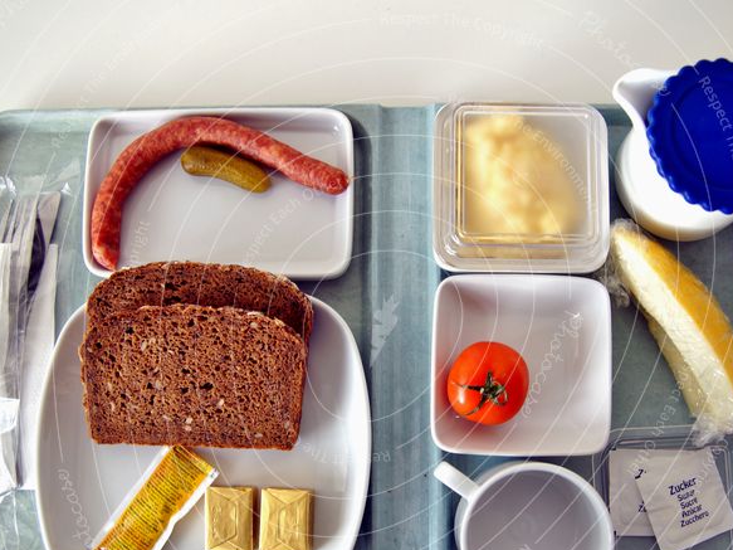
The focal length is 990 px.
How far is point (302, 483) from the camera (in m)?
0.620
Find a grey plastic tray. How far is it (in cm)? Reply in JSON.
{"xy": [396, 389], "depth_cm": 63.1}
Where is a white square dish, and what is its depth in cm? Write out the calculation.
Position in the image: (230, 208)
Edges: (84, 193), (353, 205)
Span in the image = sqrt((353 - 84)^2 + (205 - 193)^2) = 269 px
Physical span ≈ 17.5 cm
Depth = focal length * physical span / span in the image = 990 * 17.5 / 269 = 64.4 cm
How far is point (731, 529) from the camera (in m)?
0.622
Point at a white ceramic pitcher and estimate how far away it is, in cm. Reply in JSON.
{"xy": [658, 190], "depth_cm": 60.0}
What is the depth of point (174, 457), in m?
0.621
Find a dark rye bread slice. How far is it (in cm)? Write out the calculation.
Position in the image: (192, 378)
Edges: (82, 373), (303, 383)
Span in the image = sqrt((303 - 82)^2 + (383 - 373)^2) = 221 px
Physical span ≈ 13.7 cm
Depth = focal length * physical span / span in the image = 990 * 13.7 / 221 = 61.4 cm
